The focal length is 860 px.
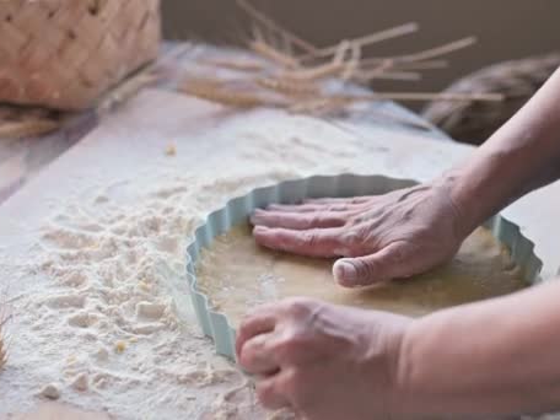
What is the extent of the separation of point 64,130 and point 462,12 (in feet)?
3.90

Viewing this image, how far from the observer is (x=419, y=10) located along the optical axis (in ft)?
7.05

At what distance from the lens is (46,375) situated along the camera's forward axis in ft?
2.81

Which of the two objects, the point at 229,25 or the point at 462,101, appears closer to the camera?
the point at 462,101

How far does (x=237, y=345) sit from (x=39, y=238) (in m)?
0.39

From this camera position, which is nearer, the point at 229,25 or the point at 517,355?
the point at 517,355

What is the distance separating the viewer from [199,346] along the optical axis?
908 mm

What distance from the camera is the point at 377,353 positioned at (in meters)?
0.67

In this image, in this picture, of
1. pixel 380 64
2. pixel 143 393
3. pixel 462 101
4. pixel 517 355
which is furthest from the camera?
pixel 380 64

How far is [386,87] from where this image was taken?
7.37ft

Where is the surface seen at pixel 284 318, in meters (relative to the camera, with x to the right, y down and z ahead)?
(0.00, 0.09, 0.73)

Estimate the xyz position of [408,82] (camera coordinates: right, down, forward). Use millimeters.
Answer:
(341, -338, 2275)

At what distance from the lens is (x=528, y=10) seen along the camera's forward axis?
2.10 m

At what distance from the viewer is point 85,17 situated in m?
1.26

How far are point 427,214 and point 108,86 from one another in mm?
636

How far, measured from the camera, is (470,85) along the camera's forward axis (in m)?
1.78

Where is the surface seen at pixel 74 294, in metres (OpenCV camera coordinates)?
(-0.23, 0.09, 0.97)

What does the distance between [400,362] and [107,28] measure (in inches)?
33.0

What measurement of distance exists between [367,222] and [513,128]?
198 mm

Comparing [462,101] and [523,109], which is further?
[462,101]

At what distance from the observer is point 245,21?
88.3 inches

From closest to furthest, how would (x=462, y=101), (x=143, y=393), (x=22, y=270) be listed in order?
(x=143, y=393) → (x=22, y=270) → (x=462, y=101)

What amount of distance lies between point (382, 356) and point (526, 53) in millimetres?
1681
